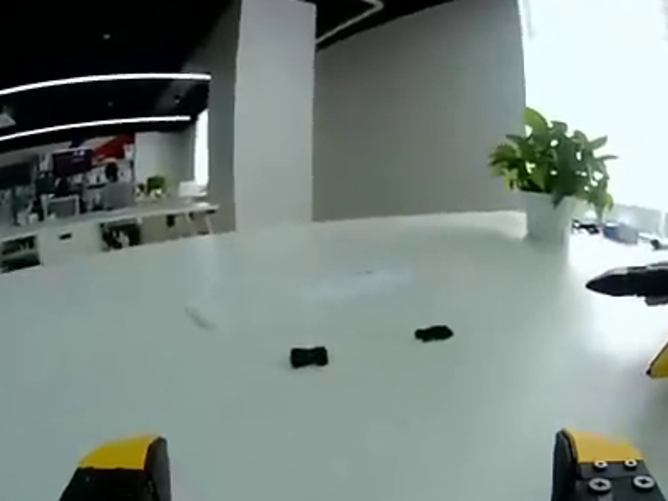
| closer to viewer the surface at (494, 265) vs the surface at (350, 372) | The surface at (350, 372) |
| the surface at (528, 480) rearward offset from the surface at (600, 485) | 2.8in |
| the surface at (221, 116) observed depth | 92.1in |
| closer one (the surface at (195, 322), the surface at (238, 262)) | The surface at (195, 322) |
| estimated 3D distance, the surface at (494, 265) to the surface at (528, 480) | 18.7in |
